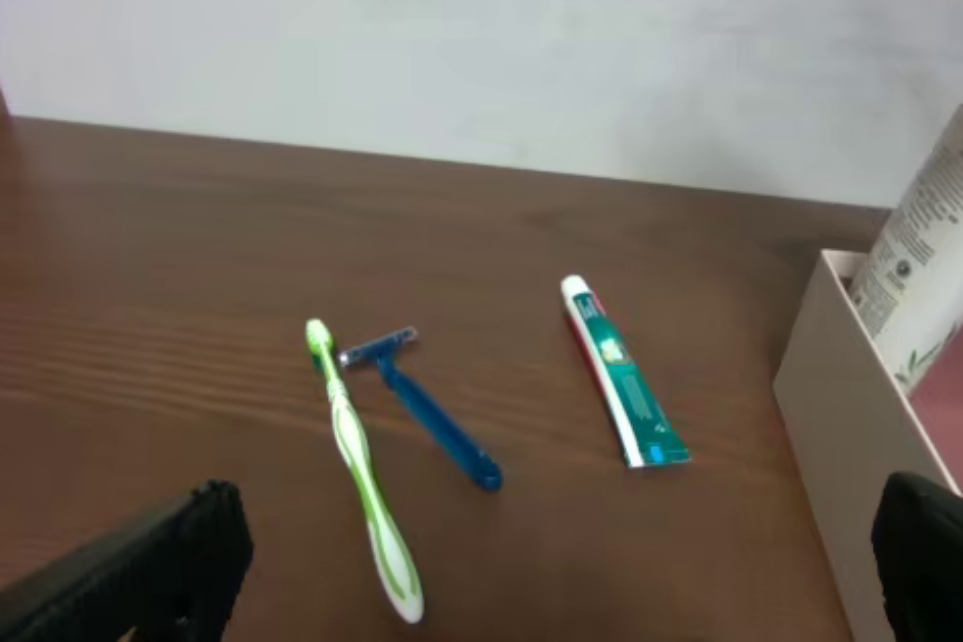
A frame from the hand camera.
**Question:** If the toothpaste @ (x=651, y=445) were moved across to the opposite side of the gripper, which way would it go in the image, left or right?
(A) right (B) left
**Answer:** (B) left

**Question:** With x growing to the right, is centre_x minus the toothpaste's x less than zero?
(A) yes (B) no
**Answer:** (A) yes

